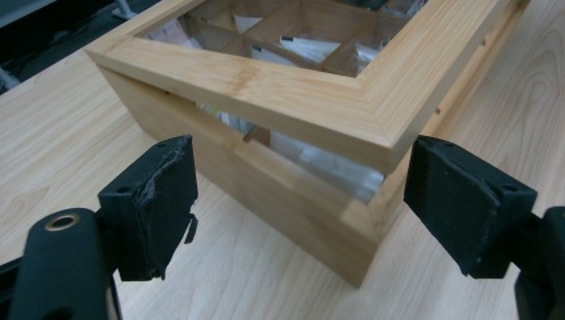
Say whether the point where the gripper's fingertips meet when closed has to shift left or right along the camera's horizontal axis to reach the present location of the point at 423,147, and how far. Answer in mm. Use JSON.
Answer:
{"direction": "right", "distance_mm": 32}

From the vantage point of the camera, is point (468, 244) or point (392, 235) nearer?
point (468, 244)

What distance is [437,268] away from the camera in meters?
0.17

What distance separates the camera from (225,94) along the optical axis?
0.390ft

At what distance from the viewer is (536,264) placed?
0.192 feet

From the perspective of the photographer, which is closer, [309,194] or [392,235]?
[309,194]

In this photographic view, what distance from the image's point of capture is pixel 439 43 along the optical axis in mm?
110

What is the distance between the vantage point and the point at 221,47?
23.1 centimetres

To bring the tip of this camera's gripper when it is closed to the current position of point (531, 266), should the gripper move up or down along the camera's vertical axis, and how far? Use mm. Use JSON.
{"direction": "down", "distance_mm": 20}

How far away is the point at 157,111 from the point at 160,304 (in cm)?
12.3

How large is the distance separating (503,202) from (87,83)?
392 mm

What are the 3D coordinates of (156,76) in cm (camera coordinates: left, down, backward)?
(6.9, -4.6, -15.8)

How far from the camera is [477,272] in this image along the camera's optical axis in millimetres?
68

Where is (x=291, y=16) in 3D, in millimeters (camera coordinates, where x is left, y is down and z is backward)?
(-7, -119, -238)

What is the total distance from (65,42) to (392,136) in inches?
89.46

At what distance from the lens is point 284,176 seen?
0.439 ft

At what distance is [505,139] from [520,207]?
7.98 inches

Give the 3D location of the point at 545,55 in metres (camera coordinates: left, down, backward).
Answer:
(-0.250, -0.100, -0.273)

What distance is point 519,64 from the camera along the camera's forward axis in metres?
0.27

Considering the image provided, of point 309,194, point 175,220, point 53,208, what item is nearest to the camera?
point 175,220

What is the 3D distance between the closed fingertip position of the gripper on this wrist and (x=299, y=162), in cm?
2.9

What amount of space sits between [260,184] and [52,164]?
22.1cm

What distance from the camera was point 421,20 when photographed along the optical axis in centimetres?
12.6

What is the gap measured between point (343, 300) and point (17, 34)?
2269mm

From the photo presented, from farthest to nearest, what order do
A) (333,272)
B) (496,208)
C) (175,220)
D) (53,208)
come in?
(53,208) > (333,272) > (175,220) > (496,208)

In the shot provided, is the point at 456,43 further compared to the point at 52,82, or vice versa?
the point at 52,82

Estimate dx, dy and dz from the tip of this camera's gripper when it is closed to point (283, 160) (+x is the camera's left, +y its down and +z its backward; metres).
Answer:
(0.010, -0.002, -0.027)
